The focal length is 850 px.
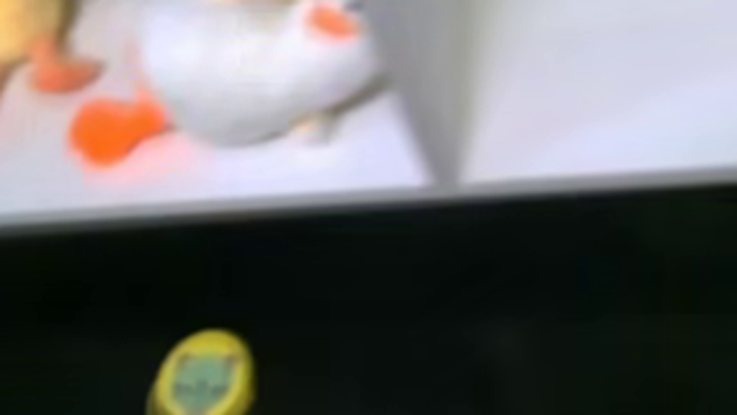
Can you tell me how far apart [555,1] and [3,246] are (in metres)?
0.37

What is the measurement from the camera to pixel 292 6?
0.36 metres

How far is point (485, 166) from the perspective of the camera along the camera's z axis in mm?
364

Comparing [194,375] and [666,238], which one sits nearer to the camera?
[666,238]

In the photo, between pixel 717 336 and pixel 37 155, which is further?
pixel 37 155

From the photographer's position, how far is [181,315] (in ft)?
1.57

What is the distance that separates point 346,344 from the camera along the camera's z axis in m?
0.44

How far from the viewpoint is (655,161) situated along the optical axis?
1.124 feet

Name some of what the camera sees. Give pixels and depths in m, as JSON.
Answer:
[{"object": "paddle toy", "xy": [202, 387], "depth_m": 0.446}]

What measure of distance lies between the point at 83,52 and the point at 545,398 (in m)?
0.30

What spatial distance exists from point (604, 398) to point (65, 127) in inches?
11.98

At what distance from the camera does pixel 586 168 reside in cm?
35.0

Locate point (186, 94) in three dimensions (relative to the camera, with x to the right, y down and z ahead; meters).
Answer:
(-0.077, -0.048, 0.365)

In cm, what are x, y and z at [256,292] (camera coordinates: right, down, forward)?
(-6.2, 4.8, 47.3)

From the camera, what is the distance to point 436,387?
41.8 cm

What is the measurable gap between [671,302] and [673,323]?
0.035ft

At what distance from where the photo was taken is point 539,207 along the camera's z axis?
44.9 centimetres

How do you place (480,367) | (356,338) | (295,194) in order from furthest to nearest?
(356,338), (480,367), (295,194)
